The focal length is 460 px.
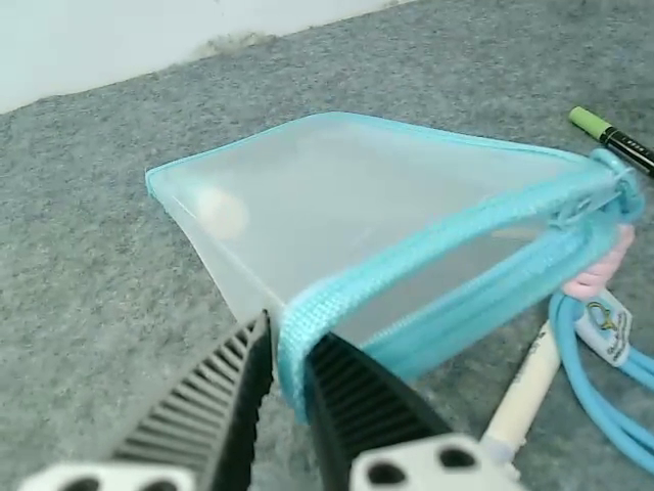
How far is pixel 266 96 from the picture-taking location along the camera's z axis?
1.152 feet

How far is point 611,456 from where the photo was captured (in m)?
0.17

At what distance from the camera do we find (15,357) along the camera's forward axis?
23.0 centimetres

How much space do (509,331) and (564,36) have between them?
263mm

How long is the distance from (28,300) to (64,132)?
0.16 metres

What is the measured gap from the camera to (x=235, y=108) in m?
0.35

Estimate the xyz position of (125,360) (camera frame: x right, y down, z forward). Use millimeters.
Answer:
(-96, 54, 221)

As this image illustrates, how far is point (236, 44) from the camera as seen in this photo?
0.40m

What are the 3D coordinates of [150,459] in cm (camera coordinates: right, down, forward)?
(-3.0, 3.7, 8.0)

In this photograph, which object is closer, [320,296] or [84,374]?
[320,296]

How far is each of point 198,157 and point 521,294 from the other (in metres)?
0.21

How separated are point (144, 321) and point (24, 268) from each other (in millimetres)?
95

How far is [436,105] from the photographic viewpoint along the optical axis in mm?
315

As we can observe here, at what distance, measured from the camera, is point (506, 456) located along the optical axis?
0.17 metres

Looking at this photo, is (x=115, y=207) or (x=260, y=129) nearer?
(x=115, y=207)

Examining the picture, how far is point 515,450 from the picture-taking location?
6.65 inches

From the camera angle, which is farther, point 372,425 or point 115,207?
point 115,207
